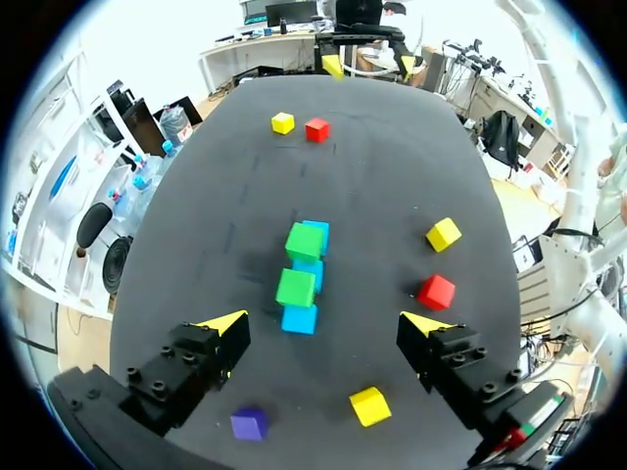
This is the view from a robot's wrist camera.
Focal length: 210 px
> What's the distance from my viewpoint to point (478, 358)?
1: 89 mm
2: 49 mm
2
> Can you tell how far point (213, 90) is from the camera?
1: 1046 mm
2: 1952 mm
2
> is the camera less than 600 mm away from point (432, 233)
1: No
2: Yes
2
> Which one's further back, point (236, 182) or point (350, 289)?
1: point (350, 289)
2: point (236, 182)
2
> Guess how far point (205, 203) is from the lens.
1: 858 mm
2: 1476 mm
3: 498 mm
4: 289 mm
4
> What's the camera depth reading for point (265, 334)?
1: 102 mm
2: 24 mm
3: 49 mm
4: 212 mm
4
